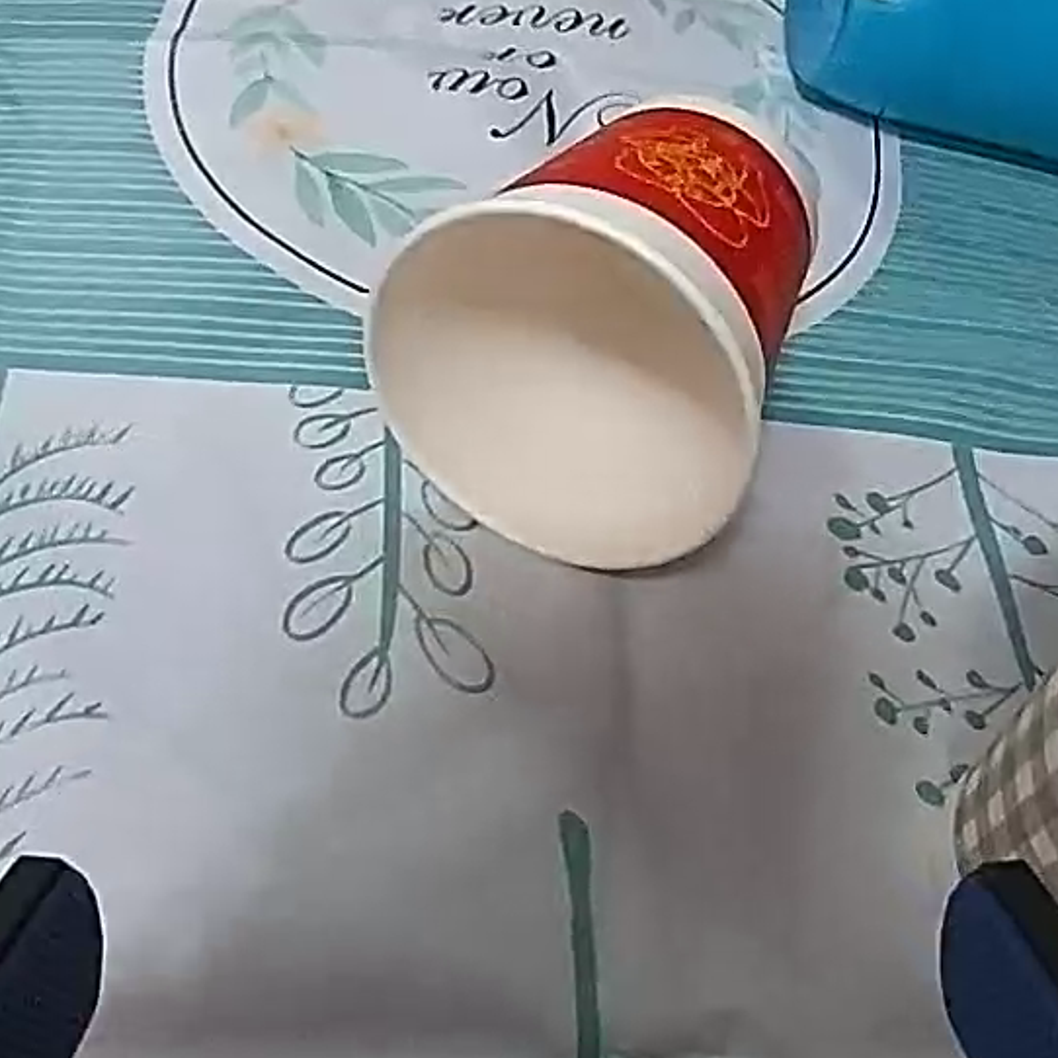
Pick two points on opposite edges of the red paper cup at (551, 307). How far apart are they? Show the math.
Actual span ≈ 6.5 cm
Endpoints: (388, 261), (768, 368)
Span in the image = √((768 - 388)² + (368 - 261)²) = 395 px
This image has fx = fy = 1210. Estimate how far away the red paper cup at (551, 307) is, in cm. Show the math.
Distance from the camera = focal length · actual span / span in the image = 1210 · 6.5 / 395 = 19.9 cm
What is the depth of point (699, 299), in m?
0.175
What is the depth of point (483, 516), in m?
0.226
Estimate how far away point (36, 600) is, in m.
0.203
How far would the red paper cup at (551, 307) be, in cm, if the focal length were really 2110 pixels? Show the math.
Distance from the camera = focal length · actual span / span in the image = 2110 · 6.5 / 395 = 34.7 cm
